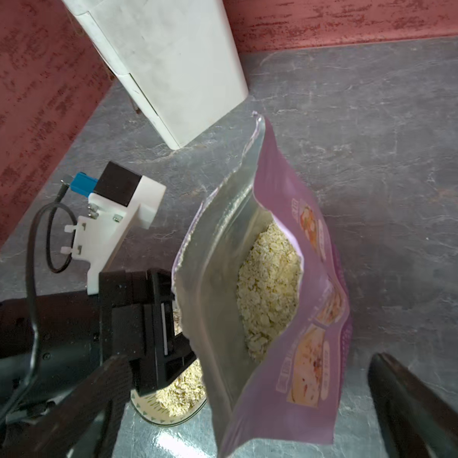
sideways and vertical correction to aim the gripper at the bowl @ (151, 412)?
(A) right by 0.096 m / up by 0.187 m
(B) right by 0.096 m / down by 0.187 m
(C) left by 0.096 m / up by 0.187 m
(D) left by 0.096 m / down by 0.187 m
D
Let me know the depth of the bowl @ (151, 412).
(A) 0.057 m
(B) 0.259 m
(C) 0.122 m
B
